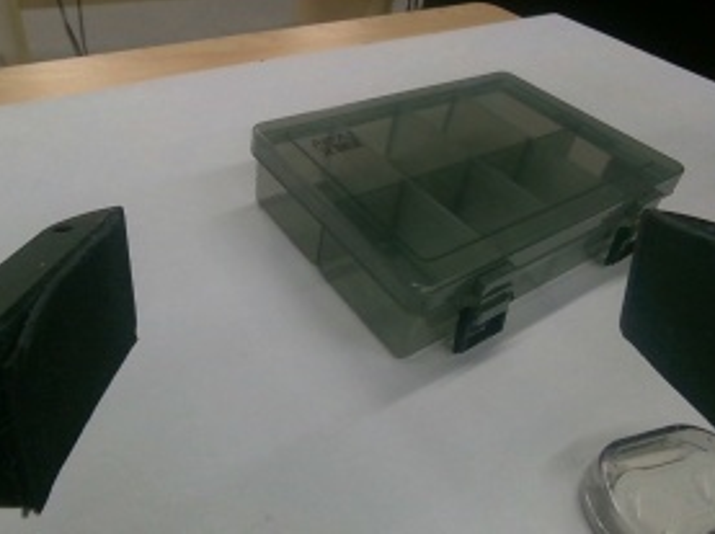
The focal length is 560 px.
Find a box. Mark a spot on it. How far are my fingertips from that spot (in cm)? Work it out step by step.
Where the fingertips would meet: at (369, 234), depth ≈ 11.2 cm
Box: at (447, 192), depth ≈ 27.3 cm
Ahead = object depth − fingertip depth = 27.3 − 11.2 = 16.1 cm
Right of the fingertips ≈ 5.2 cm
Down from the fingertips ≈ -1.8 cm
Distance = √(ahead² + right² + down²) = √(16.1² + 5.2² + (-1.8)²) = 17.0 cm
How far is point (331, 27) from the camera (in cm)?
59.5
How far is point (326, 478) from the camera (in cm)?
19.7
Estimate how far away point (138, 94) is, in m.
0.394
